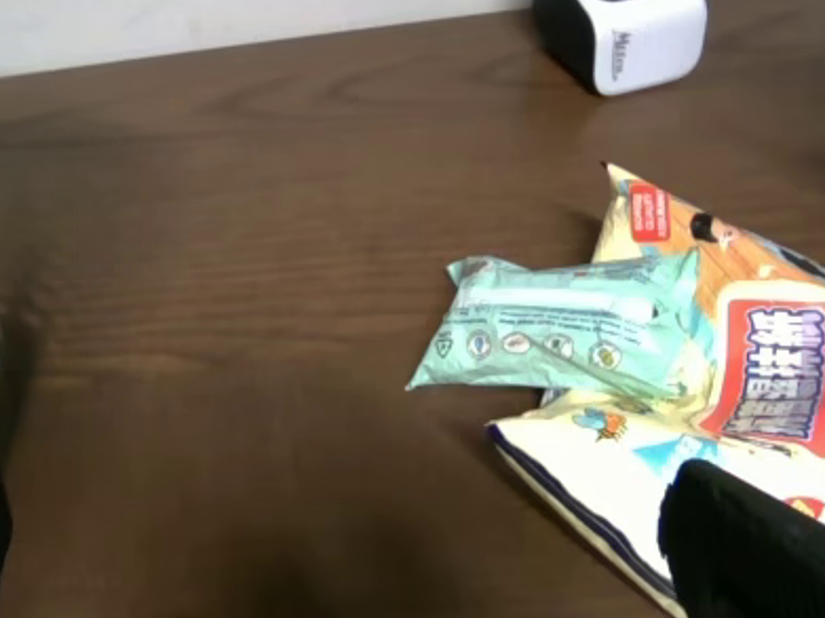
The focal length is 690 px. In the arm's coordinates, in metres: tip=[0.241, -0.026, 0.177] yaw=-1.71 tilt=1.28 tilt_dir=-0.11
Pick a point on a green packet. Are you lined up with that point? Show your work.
Green packet: pixel (581, 327)
Spot straight below the gripper: below the picture
Gap right in the picture ≈ 0.094 m
Gap up in the picture ≈ 0.140 m
Picture right, in the arm's axes = (cos(yaw), sin(yaw)) = (cos(-1.71), sin(-1.71)) = (-0.139, -0.990)
Picture up, in the arm's axes = (-sin(yaw), cos(yaw)) = (0.990, -0.139)
Move = gap right × picture right + gap up × picture up = 0.094 × (-0.139, -0.990) + 0.140 × (0.990, -0.139) = (0.126, -0.113) m
New position = tip + move = (0.241, -0.026) + (0.126, -0.113) = (0.367, -0.139) m
Distance to move = √(0.126² + (-0.113)²) = 0.169 m
Lined up (within 0.02 m)? 0.169 ≥ 0.02, so no
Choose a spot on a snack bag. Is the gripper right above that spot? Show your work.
Snack bag: pixel (773, 412)
Spot straight below the gripper: below the picture
Gap right in the picture ≈ 0.159 m
Gap up in the picture ≈ 0.103 m
Picture right, in the arm's axes = (cos(yaw), sin(yaw)) = (cos(-1.71), sin(-1.71)) = (-0.139, -0.990)
Picture up, in the arm's axes = (-sin(yaw), cos(yaw)) = (0.990, -0.139)
Move = gap right × picture right + gap up × picture up = 0.159 × (-0.139, -0.990) + 0.103 × (0.990, -0.139) = (0.080, -0.172) m
New position = tip + move = (0.241, -0.026) + (0.080, -0.172) = (0.321, -0.198) m
Distance to move = √(0.080² + (-0.172)²) = 0.190 m
Lined up (within 0.02 m)? 0.190 ≥ 0.02, so no
